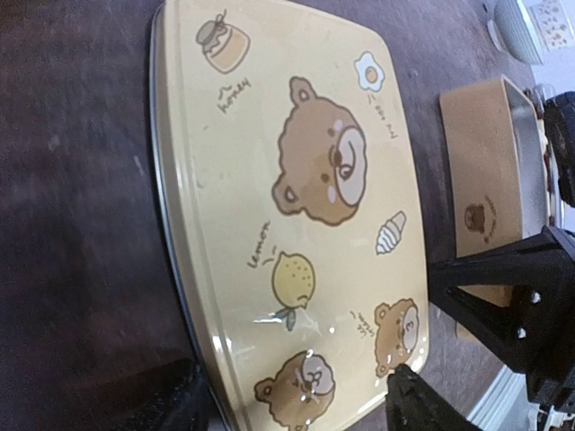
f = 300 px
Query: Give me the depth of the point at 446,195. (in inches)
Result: about 7.4 inches
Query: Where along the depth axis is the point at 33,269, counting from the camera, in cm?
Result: about 6.7 centimeters
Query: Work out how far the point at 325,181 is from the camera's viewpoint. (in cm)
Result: about 11.2 centimeters
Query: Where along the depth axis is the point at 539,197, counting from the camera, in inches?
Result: about 8.6 inches
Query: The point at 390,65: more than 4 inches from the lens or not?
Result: yes
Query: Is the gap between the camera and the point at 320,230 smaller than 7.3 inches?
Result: yes
